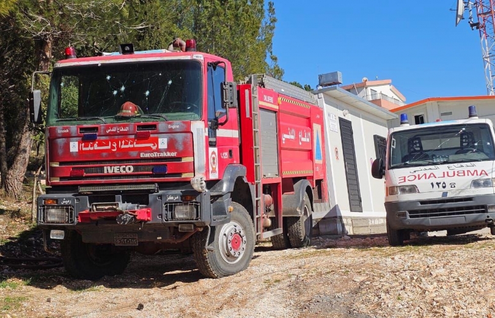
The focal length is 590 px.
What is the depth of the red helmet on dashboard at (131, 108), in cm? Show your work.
Edge pixels: (119, 109), (142, 113)
Real size ≈ 30.6 cm
Apparent size = sqrt((142 - 119)^2 + (113 - 109)^2) = 23 px
Depth = focal length * real size / apparent size = 590 * 30.6 / 23 = 785.0 cm
